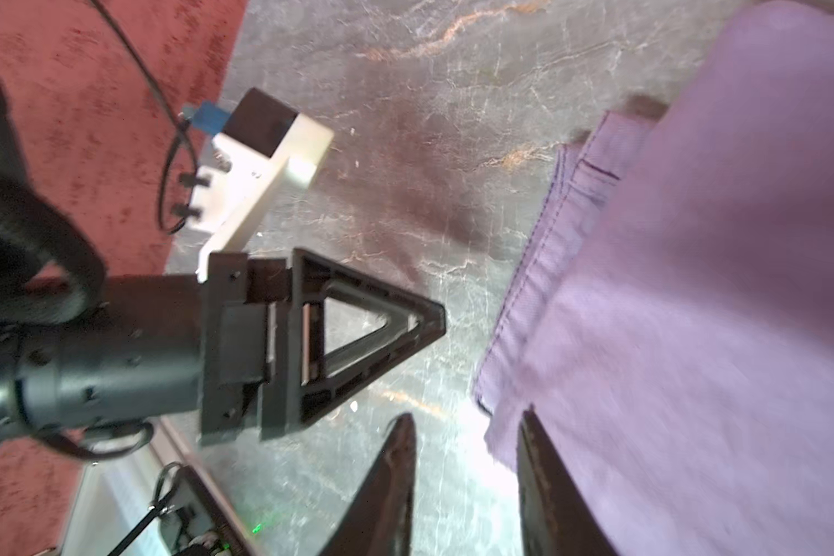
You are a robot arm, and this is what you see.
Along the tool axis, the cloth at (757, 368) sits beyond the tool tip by 42 millimetres.
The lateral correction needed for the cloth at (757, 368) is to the right.
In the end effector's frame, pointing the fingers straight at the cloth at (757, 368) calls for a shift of 112 millimetres right and 20 millimetres down.
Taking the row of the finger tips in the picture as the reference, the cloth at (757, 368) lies above it.
